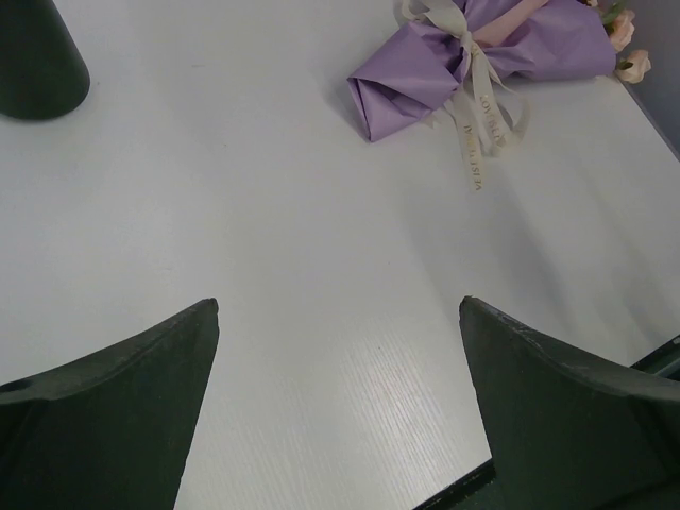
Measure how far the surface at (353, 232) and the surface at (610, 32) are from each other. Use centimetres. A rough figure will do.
56 centimetres
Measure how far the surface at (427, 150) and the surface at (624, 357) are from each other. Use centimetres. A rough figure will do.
35 centimetres
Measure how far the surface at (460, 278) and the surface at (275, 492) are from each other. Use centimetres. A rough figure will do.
28 centimetres
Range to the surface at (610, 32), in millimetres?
624 millimetres
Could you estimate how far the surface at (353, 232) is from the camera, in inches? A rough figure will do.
18 inches
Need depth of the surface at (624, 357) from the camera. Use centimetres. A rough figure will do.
48 centimetres
